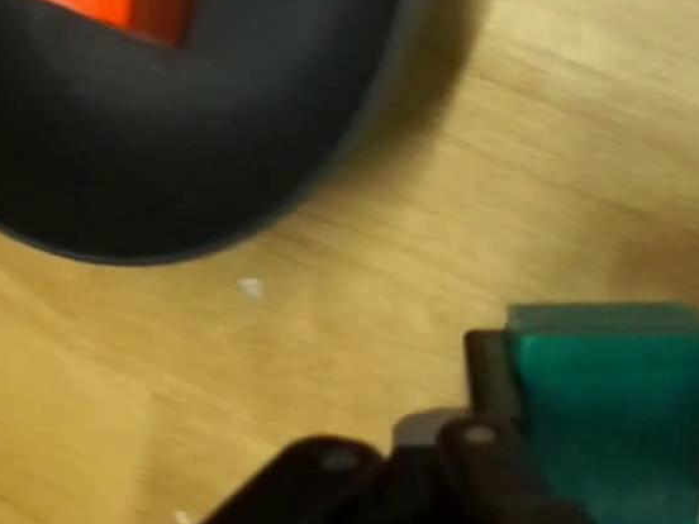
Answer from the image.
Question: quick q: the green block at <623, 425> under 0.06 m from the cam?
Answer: no

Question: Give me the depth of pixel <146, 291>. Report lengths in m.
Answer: Roughly 0.319 m.

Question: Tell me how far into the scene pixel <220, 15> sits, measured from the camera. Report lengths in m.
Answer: About 0.282 m from the camera.

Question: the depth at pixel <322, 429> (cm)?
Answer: I'd estimate 30.3 cm.

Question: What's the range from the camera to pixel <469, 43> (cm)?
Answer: 25.4 cm or so.

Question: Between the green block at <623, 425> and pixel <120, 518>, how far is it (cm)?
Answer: My estimate is 25.0 cm.

